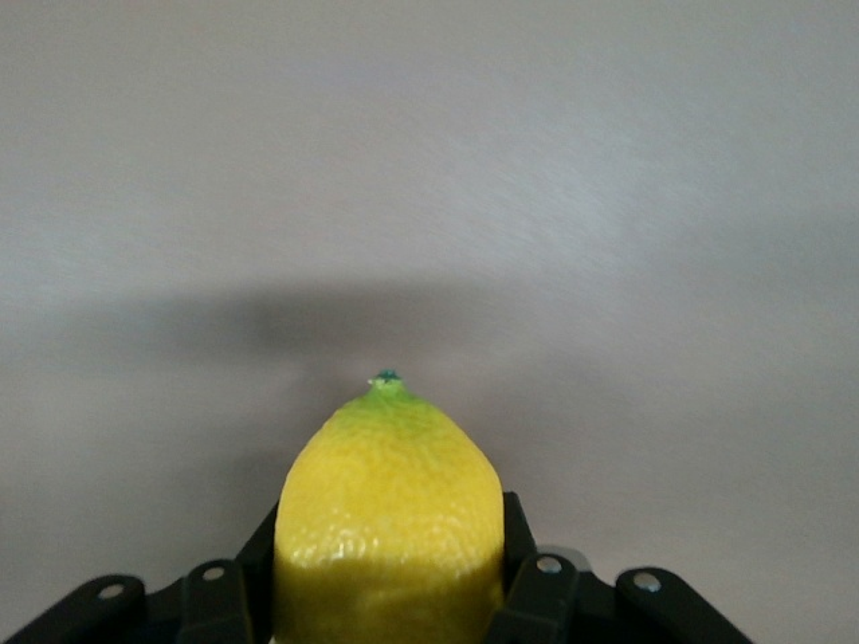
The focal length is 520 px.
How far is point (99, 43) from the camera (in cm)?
19.4
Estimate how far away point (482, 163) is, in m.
0.197
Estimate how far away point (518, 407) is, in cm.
20.8
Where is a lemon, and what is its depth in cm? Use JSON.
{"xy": [389, 529], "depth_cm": 10.3}
